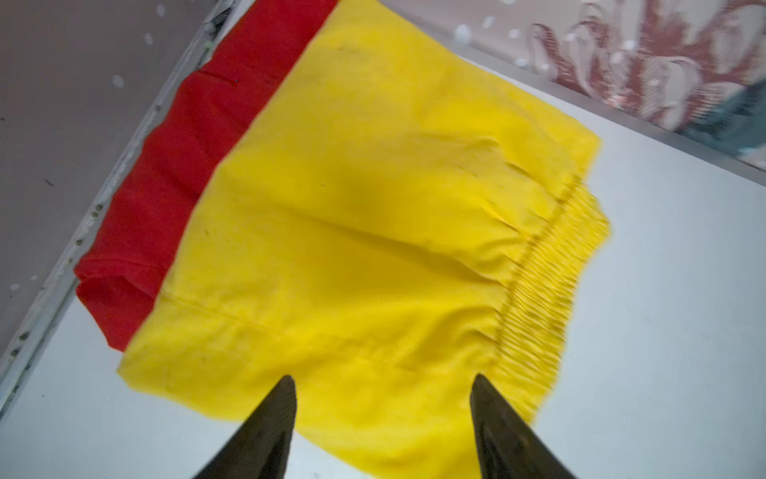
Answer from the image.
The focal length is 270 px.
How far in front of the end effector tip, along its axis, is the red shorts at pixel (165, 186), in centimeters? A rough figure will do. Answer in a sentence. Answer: In the gripper's forward direction, the gap from the tips to the red shorts at pixel (165, 186) measures 13 cm.
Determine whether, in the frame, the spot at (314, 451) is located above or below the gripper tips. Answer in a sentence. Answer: The spot at (314, 451) appears below the gripper tips in the frame.
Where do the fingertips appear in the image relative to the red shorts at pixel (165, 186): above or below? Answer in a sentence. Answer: In the image, the fingertips are below the red shorts at pixel (165, 186).
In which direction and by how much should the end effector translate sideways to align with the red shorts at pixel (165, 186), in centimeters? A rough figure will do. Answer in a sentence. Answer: Lining my fingers up with the red shorts at pixel (165, 186) takes a sideways move of 15 cm left.
